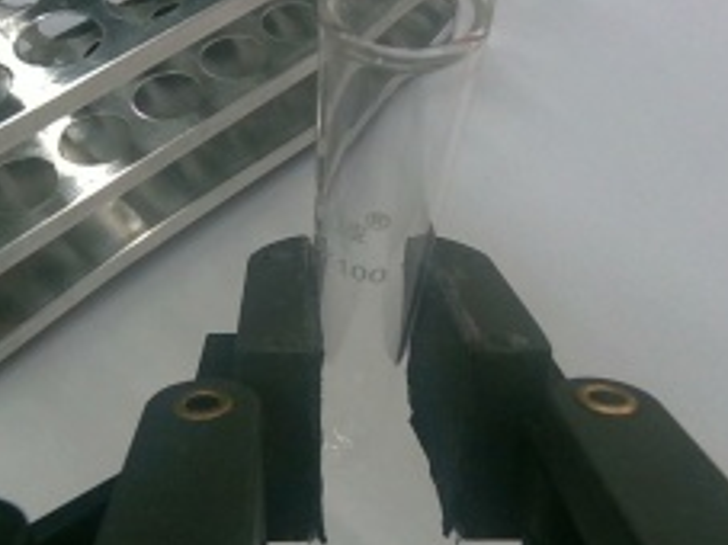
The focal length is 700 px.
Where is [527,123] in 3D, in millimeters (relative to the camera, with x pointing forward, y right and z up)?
(252, 57, 52)

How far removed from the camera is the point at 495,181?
9.25 inches

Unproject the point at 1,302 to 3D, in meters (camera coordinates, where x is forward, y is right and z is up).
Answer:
(0.176, -0.095, -0.008)

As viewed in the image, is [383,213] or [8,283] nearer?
[383,213]

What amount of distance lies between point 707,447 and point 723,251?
0.07 meters

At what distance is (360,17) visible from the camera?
7.1 centimetres

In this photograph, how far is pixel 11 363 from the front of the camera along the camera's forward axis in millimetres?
185

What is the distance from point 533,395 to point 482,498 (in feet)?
0.04

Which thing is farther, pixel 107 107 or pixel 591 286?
pixel 591 286

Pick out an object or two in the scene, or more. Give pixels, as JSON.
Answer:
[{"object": "clear glass test tube", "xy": [383, 193]}]

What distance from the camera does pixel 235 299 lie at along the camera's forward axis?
0.20 meters

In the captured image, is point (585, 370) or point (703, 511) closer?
point (703, 511)

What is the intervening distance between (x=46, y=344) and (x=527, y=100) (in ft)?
0.60

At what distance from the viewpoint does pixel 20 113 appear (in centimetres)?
13.9

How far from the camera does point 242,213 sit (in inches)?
8.69

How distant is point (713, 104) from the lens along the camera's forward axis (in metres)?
0.26

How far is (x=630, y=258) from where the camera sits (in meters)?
0.22

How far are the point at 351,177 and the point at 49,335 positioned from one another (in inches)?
5.78
